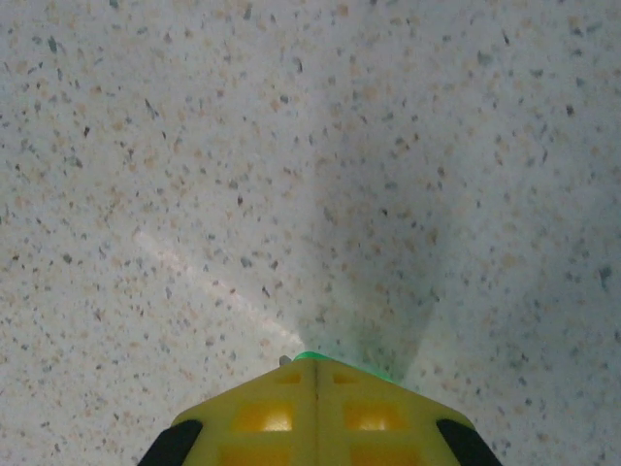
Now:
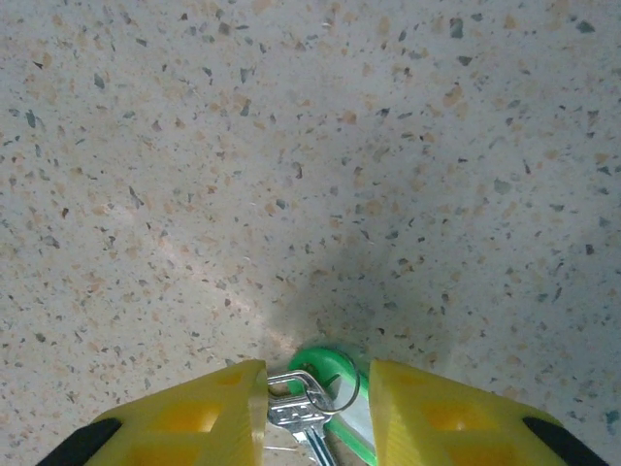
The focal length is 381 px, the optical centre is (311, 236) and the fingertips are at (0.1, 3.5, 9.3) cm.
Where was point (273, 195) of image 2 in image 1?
[277, 91]
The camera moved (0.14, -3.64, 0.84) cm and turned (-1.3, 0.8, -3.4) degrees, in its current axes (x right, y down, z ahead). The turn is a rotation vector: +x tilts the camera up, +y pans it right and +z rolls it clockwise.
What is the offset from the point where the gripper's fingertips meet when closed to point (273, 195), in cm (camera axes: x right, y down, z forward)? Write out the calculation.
In image 1: (277, 91)
Lens distortion: small
With the camera's turn undone = (277, 91) rotated by (1.3, -0.8, 3.4) degrees = (280, 79)
Shift in y = 79 - 195 = -116 px
Pixels from centre = 79 - 236 = -157 px
Depth = (focal length * move down - pixels from centre * move ahead) / shift = (381 * (-3.64) - (-157) * 0.84) / (-116) = (-1386.84 - (-131.88)) / (-116) = -1254.96 / (-116) = 10.8 cm
Right of the camera = (x - centre x) * depth / focal length = (273 - 311) * 10.8 / 381 = -1.1 cm
Down from the camera = (y - centre y) * depth / focal length = (195 - 236) * 10.8 / 381 = -1.2 cm
From the fingertips = (right, down, depth) - fingertips = (-1.1, -1.2, 10.8) - (0.1, 3.5, 9.3) = (-1.2, -4.7, 1.5) cm
If I closed now, would that point be between the fingertips? no
